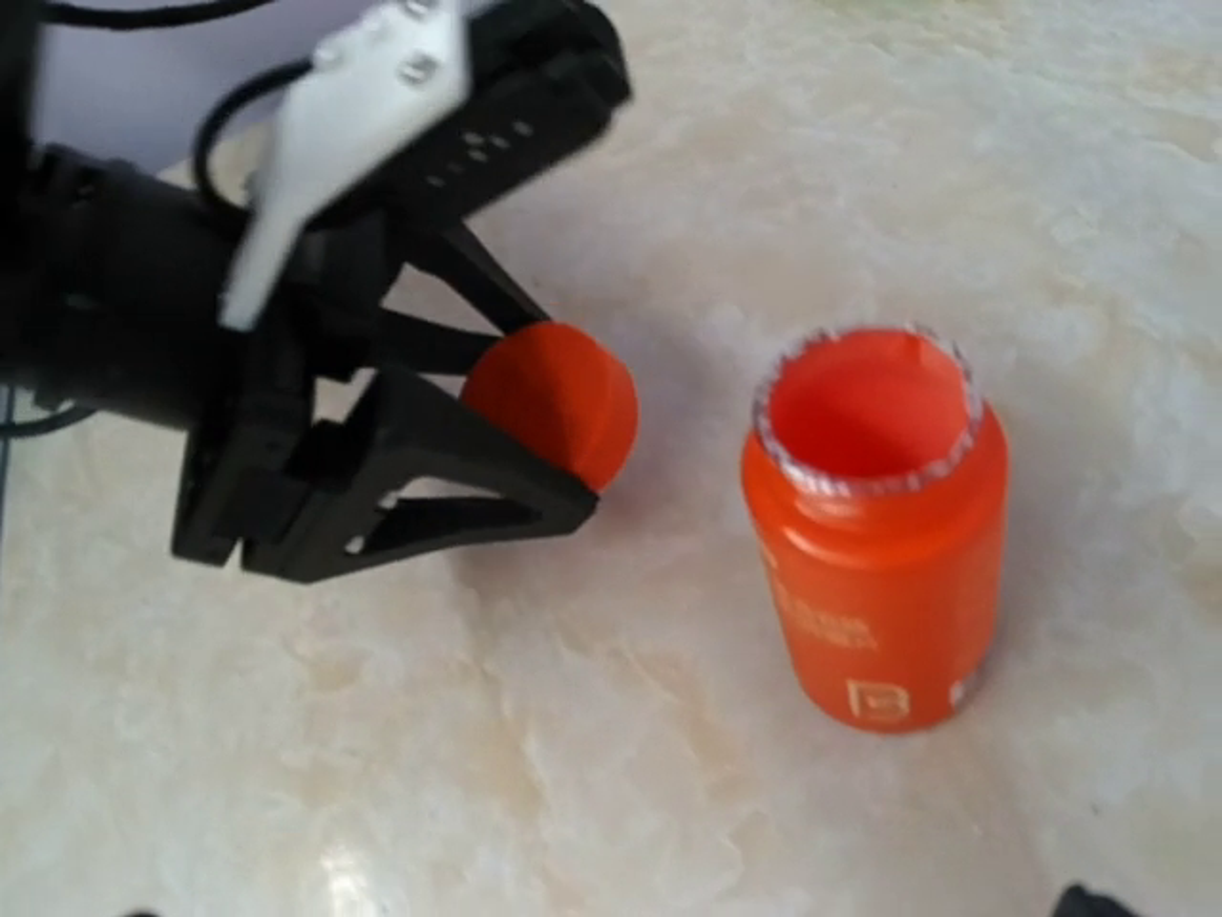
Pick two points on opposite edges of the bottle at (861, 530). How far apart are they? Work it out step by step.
Physical span: about 4.8 cm
Edges: (757, 530), (1003, 530)
Span in pixels = 1003 - 757 = 246 px
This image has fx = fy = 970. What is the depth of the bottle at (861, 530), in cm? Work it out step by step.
Depth = focal length * physical span / span in pixels = 970 * 4.8 / 246 = 18.9 cm
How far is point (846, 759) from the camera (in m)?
0.237
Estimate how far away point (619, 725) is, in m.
0.259
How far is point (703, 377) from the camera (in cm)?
32.7
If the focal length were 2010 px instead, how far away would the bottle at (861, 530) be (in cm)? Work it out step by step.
Depth = focal length * physical span / span in pixels = 2010 * 4.8 / 246 = 39.2 cm
